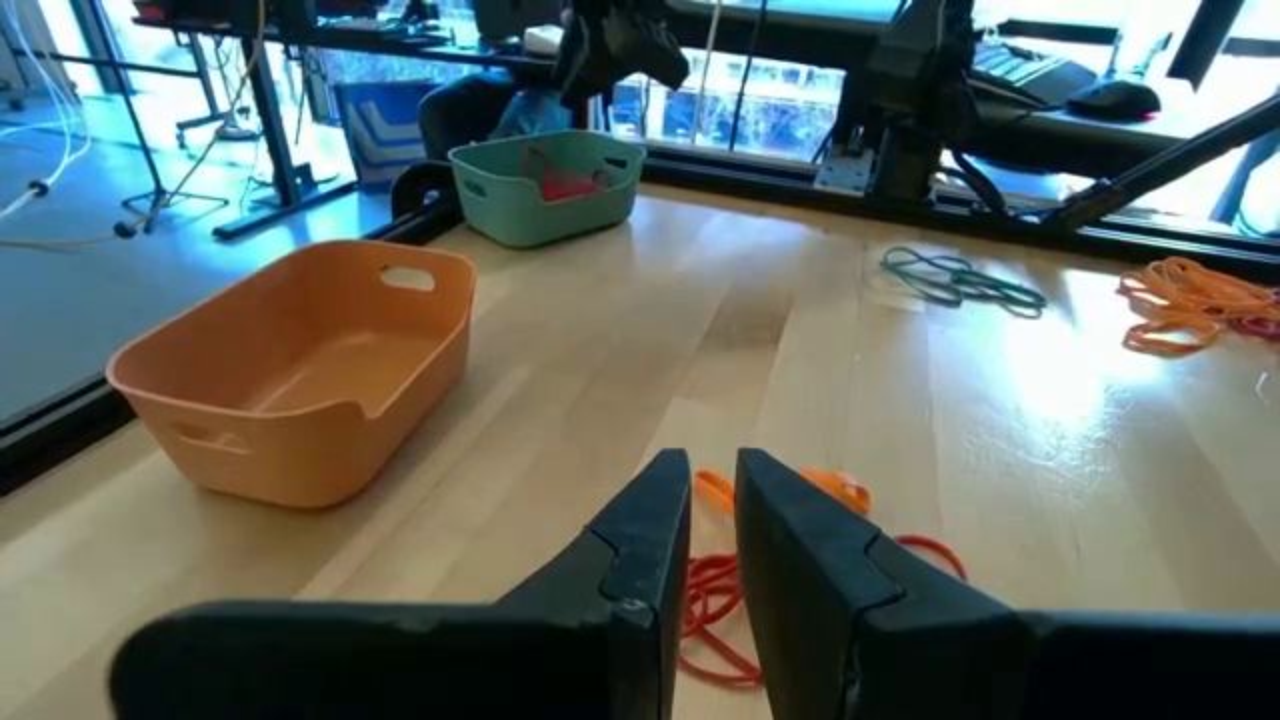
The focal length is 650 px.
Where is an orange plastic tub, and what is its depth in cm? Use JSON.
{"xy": [283, 383], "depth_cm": 33.5}
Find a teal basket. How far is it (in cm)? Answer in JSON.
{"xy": [509, 211], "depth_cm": 49.2}
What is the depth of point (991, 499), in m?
0.302
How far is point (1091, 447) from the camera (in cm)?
34.2
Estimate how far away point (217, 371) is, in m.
0.298
